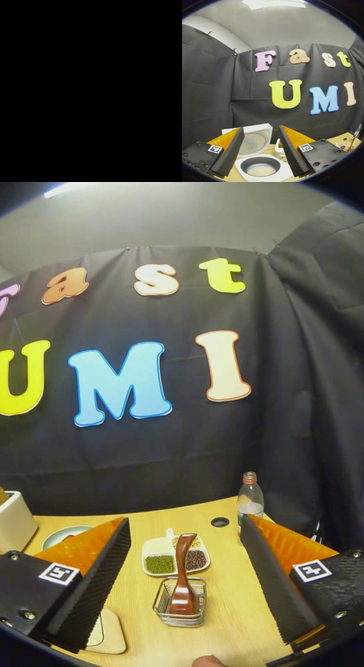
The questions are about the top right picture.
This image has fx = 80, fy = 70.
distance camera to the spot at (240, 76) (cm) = 105.8
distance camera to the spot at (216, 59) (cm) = 79.3
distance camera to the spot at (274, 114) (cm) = 83.7
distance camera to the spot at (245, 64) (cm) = 110.0
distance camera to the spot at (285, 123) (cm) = 79.3
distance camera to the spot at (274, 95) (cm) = 87.6
